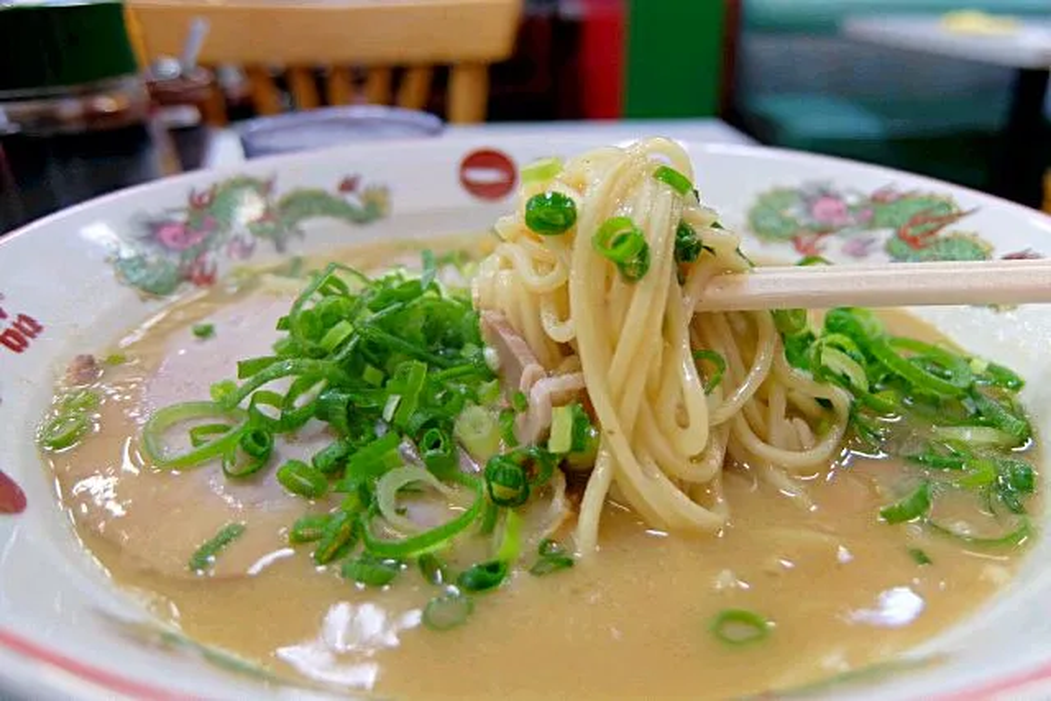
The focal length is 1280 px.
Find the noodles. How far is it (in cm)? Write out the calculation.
Position in the image: (656, 347)
Opposite edges: (554, 176), (784, 488)
Apparent size = sqrt((784 - 554)^2 + (488 - 176)^2) = 388 px
Real size ≈ 8.5 cm
Depth = focal length * real size / apparent size = 1280 * 8.5 / 388 = 28.0 cm
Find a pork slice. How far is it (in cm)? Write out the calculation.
Position in the image: (511, 352)
Opposite edges: (485, 311), (531, 388)
Apparent size = sqrt((531 - 485)^2 + (388 - 311)^2) = 90 px
Real size ≈ 2.0 cm
Depth = focal length * real size / apparent size = 1280 * 2.0 / 90 = 28.4 cm
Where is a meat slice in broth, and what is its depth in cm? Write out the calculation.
Position in the image: (204, 488)
Opposite edges: (158, 570), (240, 301)
Apparent size = sqrt((240 - 158)^2 + (570 - 301)^2) = 281 px
Real size ≈ 6.1 cm
Depth = focal length * real size / apparent size = 1280 * 6.1 / 281 = 27.8 cm
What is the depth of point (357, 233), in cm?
41.8
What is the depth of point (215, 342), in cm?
34.5
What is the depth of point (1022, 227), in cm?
34.9
